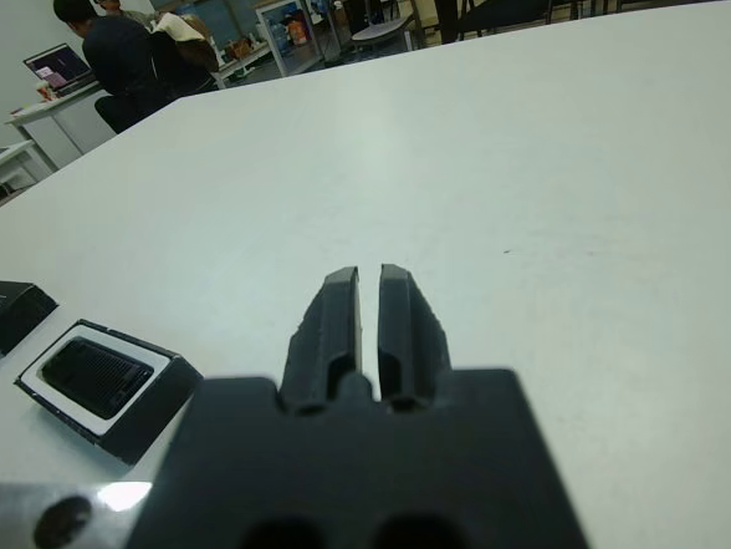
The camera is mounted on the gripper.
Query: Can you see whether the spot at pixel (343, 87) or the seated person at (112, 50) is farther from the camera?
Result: The seated person at (112, 50)
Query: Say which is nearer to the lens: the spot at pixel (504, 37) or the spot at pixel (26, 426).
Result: The spot at pixel (26, 426)
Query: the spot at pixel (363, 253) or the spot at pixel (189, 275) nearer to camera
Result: The spot at pixel (363, 253)
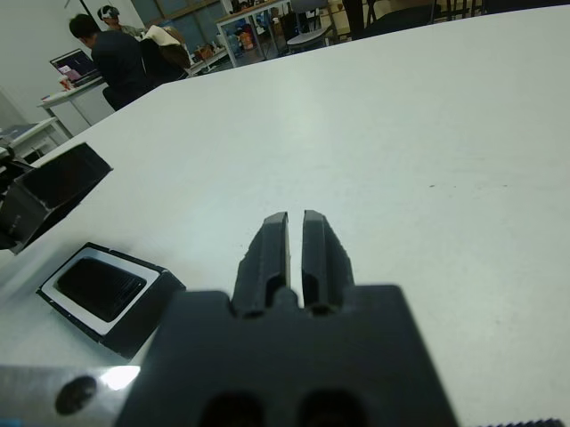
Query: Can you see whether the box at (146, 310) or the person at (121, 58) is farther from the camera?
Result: The person
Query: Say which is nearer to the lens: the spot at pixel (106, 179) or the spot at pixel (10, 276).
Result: The spot at pixel (10, 276)
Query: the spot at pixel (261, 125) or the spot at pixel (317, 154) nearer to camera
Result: The spot at pixel (317, 154)
